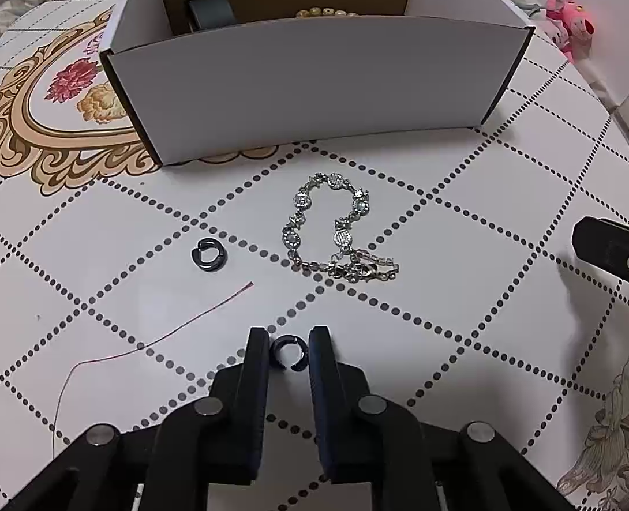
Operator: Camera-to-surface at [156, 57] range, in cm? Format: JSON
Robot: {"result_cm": 10.0}
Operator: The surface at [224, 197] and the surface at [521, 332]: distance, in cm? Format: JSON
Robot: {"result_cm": 14.5}
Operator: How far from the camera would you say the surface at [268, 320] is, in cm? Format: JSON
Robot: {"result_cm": 13.3}
